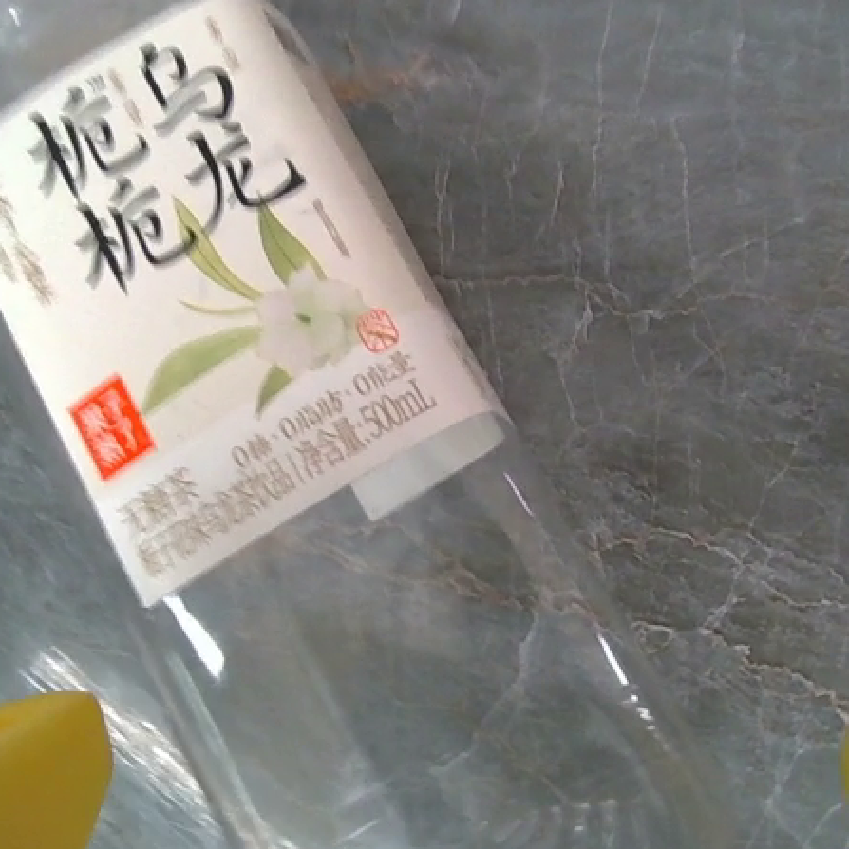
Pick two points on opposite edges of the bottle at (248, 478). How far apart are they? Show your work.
True size ≈ 6.1 cm
Endpoints: (110, 547), (478, 366)
Apparent size = √((478 - 110)² + (547 - 366)²) = 410 px
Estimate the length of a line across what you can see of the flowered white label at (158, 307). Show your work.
True size ≈ 5.9 cm
Endpoints: (33, 377), (367, 191)
Apparent size = √((367 - 33)² + (377 - 191)²) = 382 px
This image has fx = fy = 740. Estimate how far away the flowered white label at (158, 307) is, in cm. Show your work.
Depth = focal length × true size / apparent size = 740 × 5.9 / 382 = 11.4 cm
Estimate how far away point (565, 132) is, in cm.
15.2
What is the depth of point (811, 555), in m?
0.14
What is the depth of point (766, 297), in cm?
14.4
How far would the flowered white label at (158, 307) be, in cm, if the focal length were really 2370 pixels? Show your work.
Depth = focal length × true size / apparent size = 2370 × 5.9 / 382 = 36.6 cm
